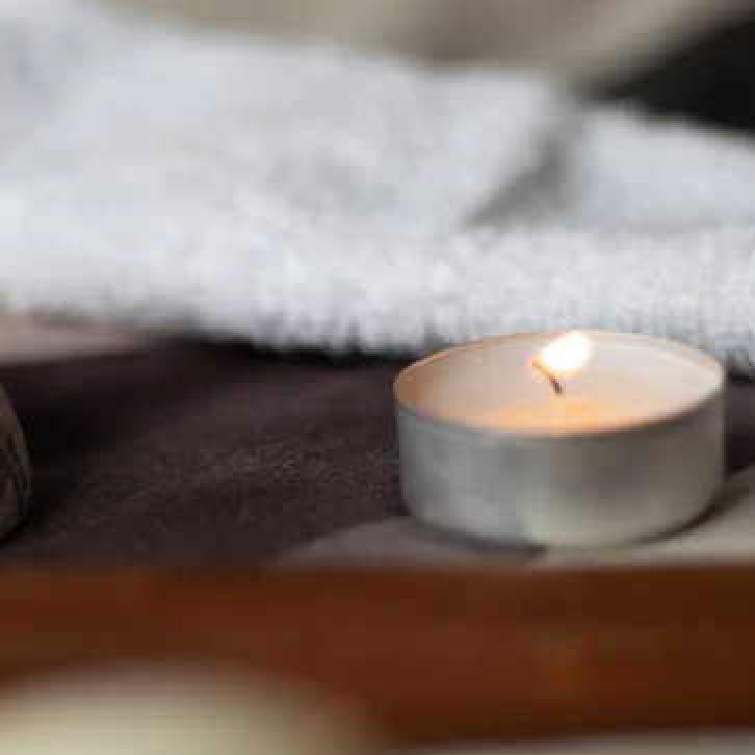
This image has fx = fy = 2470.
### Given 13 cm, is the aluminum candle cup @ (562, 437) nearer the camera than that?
Nope

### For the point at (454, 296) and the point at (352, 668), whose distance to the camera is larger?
point at (454, 296)

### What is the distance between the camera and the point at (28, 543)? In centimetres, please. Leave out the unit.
30.6

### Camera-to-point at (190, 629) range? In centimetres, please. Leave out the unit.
24.9

